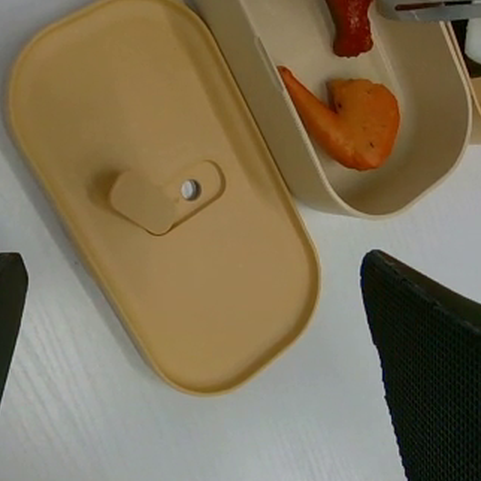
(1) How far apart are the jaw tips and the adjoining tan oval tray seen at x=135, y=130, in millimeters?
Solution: My estimate: 122 mm.
